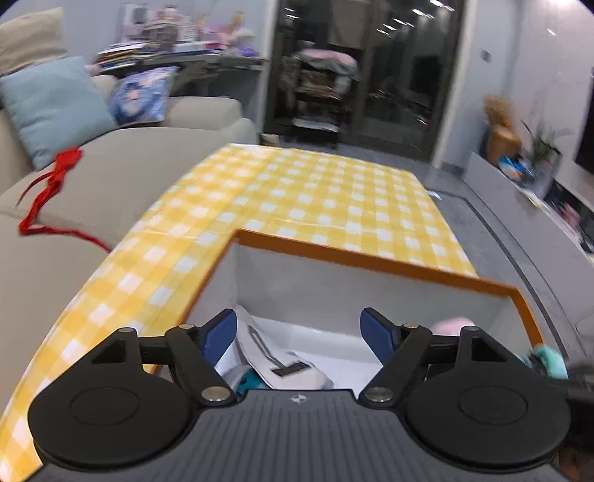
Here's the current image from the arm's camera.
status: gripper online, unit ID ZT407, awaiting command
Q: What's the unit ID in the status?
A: The unit ID is ZT407.
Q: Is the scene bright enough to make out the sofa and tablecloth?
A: Yes, the room is well lit and both are easy to make out.
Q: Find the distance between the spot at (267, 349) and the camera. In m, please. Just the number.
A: 0.25
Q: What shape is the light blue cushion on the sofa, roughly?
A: It's roughly square.
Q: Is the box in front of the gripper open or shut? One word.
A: Open
